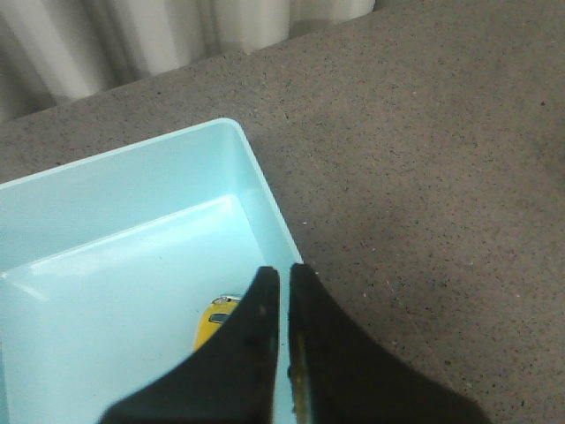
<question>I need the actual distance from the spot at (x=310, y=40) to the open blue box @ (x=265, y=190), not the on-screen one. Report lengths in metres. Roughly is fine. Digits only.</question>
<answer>0.28</answer>
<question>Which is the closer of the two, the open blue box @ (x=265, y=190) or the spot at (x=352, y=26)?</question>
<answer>open blue box @ (x=265, y=190)</answer>
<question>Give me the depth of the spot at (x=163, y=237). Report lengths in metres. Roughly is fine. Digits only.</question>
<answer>0.38</answer>
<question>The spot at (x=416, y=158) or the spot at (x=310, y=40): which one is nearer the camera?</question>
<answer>spot at (x=416, y=158)</answer>
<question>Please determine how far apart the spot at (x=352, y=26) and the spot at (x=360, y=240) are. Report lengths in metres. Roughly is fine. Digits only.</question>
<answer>0.27</answer>
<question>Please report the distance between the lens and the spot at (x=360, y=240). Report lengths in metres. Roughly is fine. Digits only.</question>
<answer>0.39</answer>
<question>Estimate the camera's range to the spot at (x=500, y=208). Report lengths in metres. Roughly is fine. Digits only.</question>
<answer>0.41</answer>
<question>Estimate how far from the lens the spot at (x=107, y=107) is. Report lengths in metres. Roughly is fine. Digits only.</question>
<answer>0.45</answer>
